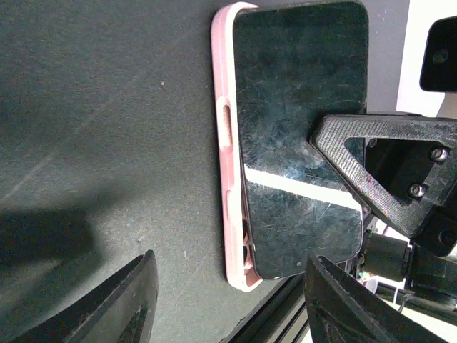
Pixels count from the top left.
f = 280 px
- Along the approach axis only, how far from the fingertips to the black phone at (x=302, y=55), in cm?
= 7
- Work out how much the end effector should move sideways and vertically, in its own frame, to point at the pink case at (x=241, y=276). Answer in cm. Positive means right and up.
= 1, -5
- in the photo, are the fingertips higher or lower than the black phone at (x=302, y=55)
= Lower.
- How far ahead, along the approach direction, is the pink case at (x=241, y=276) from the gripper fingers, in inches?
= 2
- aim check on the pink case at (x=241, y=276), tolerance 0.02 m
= No.
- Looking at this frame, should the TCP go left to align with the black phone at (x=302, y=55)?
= No.
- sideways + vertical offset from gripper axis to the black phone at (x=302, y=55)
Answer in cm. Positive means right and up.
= 3, 6
